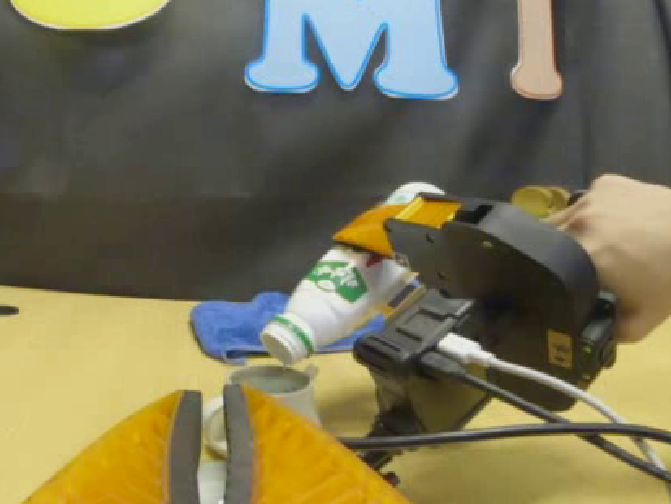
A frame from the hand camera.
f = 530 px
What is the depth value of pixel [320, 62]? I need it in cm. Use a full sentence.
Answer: From where the picture was taken, pixel [320, 62] is about 80 cm away.
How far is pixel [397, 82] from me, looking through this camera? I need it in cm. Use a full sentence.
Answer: Relative to the camera, pixel [397, 82] sits at a depth of 84 cm.
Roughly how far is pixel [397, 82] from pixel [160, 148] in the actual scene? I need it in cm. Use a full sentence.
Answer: The vector from pixel [397, 82] to pixel [160, 148] has a length of 41 cm.
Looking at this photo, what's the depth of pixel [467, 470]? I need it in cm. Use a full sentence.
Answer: Pixel [467, 470] appears at a camera distance of 37 cm.
